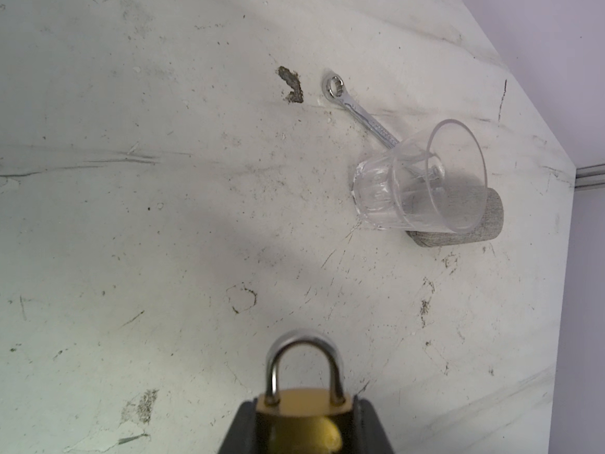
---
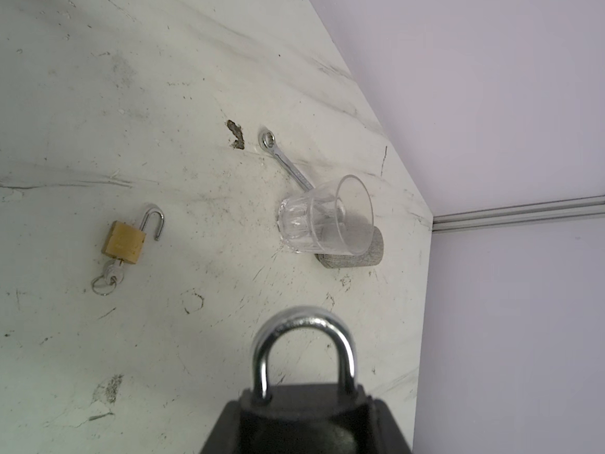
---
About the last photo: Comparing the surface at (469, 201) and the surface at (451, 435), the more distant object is the surface at (469, 201).
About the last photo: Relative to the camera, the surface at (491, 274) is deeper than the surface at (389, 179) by 103 millimeters.
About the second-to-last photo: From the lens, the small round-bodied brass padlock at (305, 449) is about 76 millimeters away.
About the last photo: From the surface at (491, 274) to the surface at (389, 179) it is 334 millimeters.
